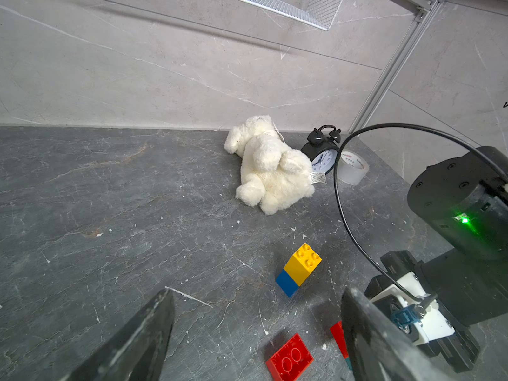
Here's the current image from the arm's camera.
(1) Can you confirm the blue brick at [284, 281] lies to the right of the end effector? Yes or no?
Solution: Yes
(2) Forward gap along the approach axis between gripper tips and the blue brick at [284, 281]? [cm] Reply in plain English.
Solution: 16.5 centimetres forward.
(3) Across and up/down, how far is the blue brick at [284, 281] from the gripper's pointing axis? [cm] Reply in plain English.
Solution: It's 4.2 centimetres right and 18.7 centimetres down in the gripper's frame.
